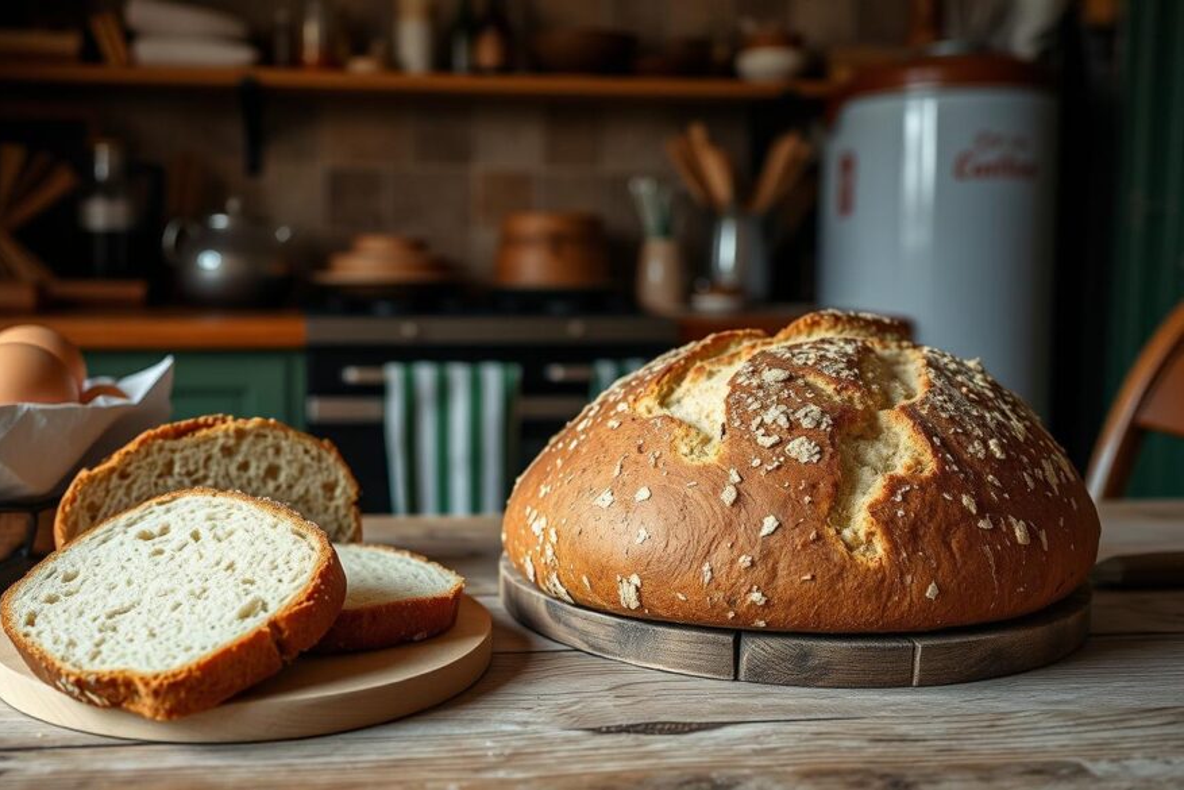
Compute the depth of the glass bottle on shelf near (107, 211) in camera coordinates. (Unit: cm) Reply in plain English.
The glass bottle on shelf near (107, 211) appears at a camera distance of 322.1 centimetres.

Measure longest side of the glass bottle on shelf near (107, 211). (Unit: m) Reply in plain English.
Measured end to end, the glass bottle on shelf near (107, 211) is approximately 0.232 metres.

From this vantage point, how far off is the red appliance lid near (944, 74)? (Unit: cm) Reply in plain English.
The red appliance lid near (944, 74) appears at a camera distance of 299.3 centimetres.

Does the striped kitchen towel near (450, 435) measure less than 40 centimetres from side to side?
Yes.

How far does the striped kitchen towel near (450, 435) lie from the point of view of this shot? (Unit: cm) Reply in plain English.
The depth of the striped kitchen towel near (450, 435) is 283.5 centimetres.

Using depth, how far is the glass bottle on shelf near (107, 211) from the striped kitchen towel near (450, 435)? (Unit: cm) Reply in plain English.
The vector from the glass bottle on shelf near (107, 211) to the striped kitchen towel near (450, 435) has a length of 79.6 centimetres.

